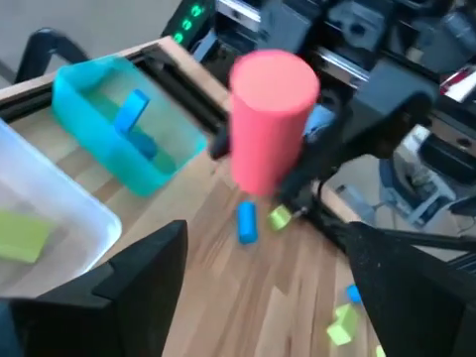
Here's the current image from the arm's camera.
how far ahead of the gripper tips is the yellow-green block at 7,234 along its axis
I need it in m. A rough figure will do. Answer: 0.15 meters or so.
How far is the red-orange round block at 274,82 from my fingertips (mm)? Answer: Roughly 58 millimeters.
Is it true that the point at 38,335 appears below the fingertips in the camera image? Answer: Yes.
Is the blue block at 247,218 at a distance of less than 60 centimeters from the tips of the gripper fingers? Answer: Yes
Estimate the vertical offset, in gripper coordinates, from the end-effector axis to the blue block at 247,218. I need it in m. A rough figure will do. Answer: The gripper should go 0.18 meters down.
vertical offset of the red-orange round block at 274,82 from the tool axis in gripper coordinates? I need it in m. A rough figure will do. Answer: Move the gripper 0.05 meters up.
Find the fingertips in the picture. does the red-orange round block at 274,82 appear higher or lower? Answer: The red-orange round block at 274,82 is higher in the picture.
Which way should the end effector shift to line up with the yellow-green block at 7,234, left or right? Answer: My answer: left.
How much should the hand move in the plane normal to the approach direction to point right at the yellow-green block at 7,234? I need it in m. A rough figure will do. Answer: You'd move 0.22 meters left and 0.09 meters down.
